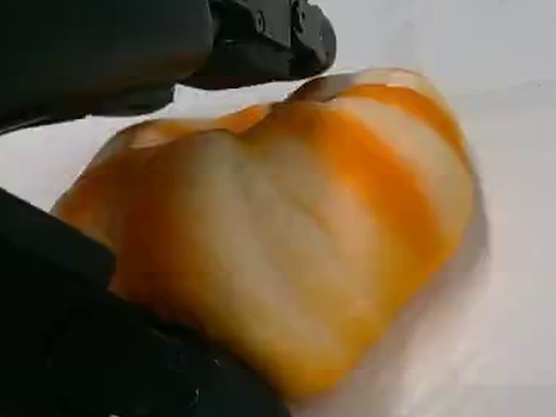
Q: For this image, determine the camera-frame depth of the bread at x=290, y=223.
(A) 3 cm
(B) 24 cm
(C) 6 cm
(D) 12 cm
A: D
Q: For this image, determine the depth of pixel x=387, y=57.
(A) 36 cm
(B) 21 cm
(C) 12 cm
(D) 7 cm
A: B
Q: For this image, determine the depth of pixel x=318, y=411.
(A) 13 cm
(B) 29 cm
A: A
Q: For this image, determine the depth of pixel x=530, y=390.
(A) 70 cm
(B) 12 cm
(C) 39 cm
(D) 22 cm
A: B
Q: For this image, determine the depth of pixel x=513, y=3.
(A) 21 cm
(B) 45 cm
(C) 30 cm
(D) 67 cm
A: A
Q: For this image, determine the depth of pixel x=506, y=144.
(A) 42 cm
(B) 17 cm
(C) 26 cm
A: B
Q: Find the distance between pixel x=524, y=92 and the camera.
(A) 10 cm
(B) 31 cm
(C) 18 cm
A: C
